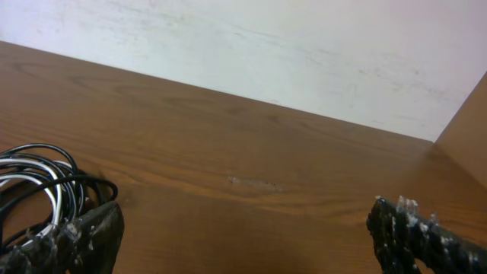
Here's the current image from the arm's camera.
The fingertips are 16.5 cm off the table.
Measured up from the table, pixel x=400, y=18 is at 25.5 cm.
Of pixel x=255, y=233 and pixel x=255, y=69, pixel x=255, y=69 is higher.
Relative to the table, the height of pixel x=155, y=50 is 6.3 cm.
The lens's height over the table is 24.3 cm.
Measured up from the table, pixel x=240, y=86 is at 2.5 cm.
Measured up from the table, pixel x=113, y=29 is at 8.7 cm.
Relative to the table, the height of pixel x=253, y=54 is 10.7 cm.
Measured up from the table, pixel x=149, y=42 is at 7.7 cm.
